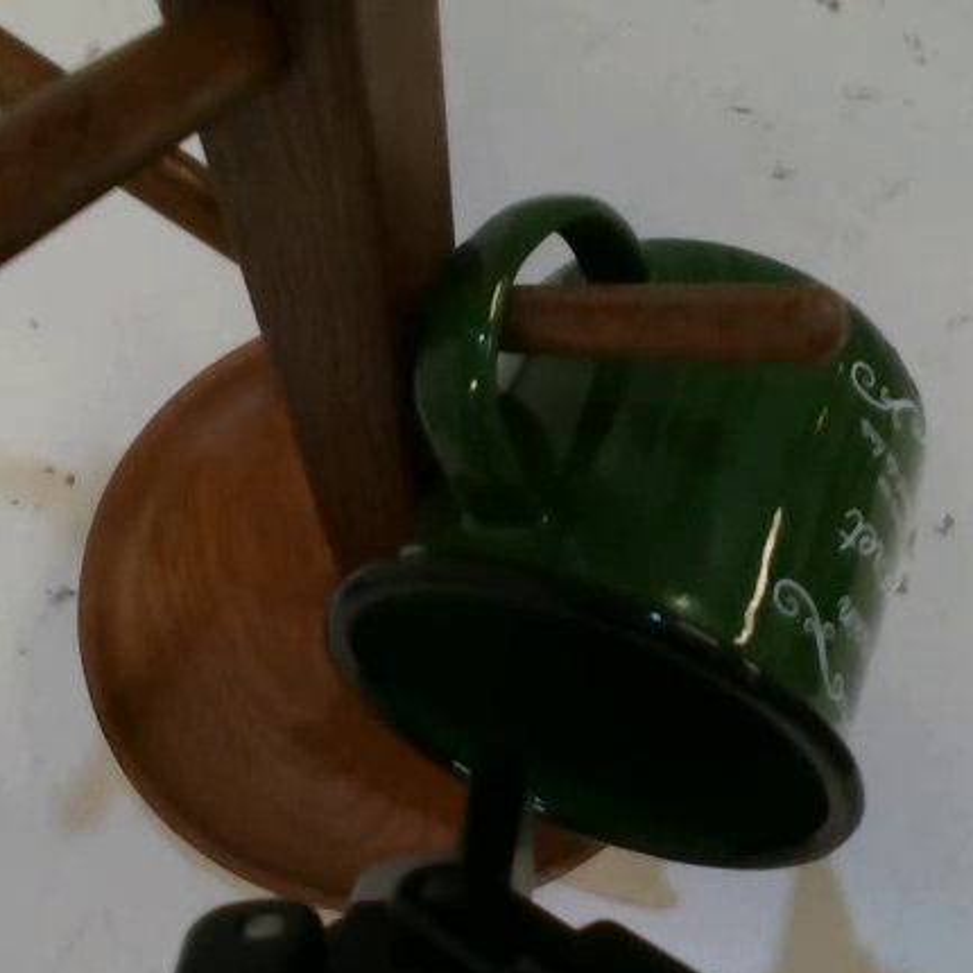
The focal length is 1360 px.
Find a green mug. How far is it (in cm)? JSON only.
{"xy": [630, 605], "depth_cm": 18.7}
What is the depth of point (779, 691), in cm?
18.7
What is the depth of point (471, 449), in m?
0.188
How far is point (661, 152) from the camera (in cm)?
38.7
